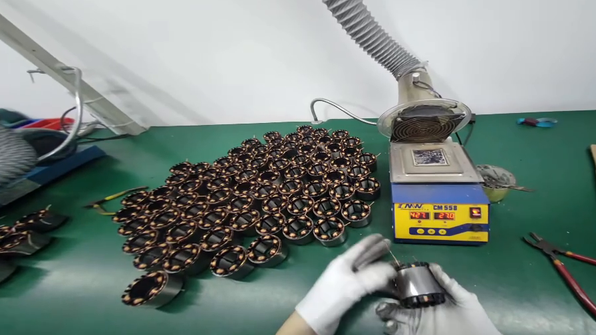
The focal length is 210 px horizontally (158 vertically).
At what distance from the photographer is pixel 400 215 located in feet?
1.016

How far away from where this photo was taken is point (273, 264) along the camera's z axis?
386 mm

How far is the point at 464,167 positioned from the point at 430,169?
5.6 cm

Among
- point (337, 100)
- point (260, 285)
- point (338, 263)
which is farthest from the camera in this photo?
point (337, 100)

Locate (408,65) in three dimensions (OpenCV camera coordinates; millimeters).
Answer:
(241, -306, 406)

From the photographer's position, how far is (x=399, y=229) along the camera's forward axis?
12.34 inches

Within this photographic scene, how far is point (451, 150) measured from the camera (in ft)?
1.090

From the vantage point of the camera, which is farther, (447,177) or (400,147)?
(400,147)

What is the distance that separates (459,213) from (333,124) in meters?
0.564

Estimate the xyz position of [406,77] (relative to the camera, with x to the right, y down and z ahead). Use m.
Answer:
(0.233, -0.264, 0.404)

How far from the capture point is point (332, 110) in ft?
2.507

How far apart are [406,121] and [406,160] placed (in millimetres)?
94

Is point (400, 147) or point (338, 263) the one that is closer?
point (338, 263)

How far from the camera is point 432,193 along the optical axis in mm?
292

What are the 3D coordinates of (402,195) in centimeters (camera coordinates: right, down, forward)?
(16.2, 6.0, 30.7)

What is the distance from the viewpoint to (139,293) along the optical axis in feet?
1.242

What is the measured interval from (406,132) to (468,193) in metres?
0.180

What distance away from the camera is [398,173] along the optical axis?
0.333m

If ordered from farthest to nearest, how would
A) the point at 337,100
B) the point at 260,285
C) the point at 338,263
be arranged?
the point at 337,100 → the point at 260,285 → the point at 338,263

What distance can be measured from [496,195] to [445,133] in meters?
0.179

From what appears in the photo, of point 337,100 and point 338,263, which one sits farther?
point 337,100

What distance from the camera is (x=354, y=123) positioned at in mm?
708

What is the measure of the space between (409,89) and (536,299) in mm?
484
